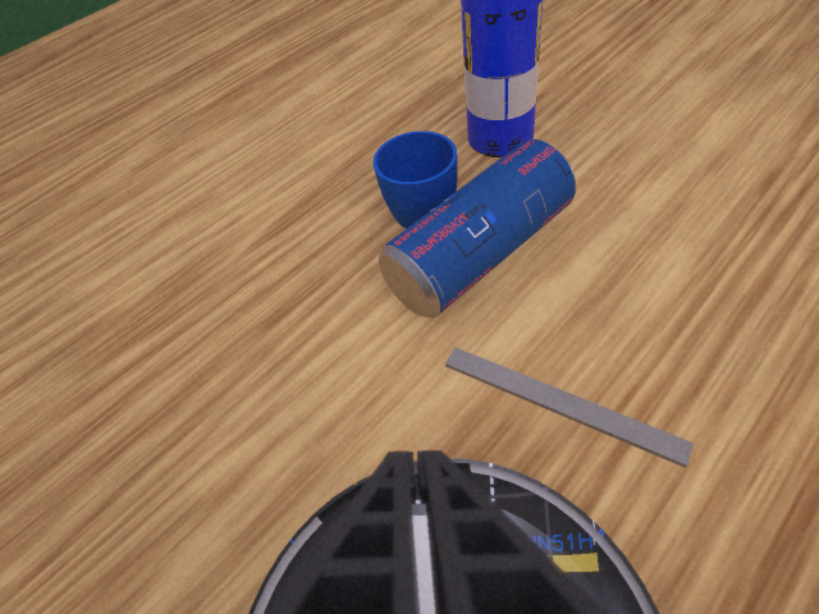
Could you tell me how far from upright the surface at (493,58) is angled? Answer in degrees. 0°
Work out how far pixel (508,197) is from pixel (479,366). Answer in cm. 10.3 cm
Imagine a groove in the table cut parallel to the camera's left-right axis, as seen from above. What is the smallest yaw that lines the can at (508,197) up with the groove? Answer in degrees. 42°
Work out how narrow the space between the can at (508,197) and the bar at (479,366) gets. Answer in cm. 2.1 cm
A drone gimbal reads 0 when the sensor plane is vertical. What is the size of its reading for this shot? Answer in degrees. 52°
